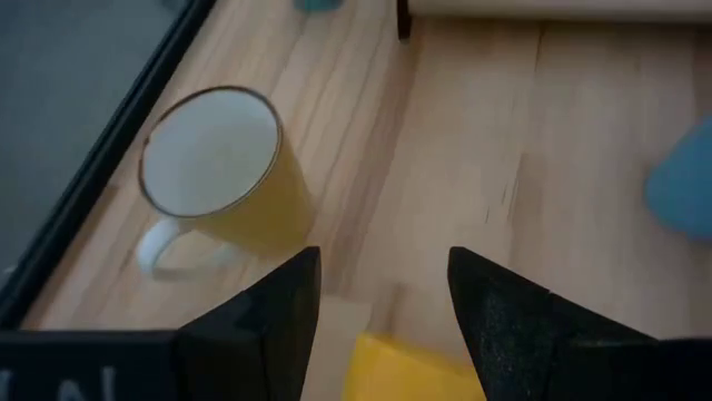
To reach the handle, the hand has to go left.
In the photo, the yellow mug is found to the left of the gripper.
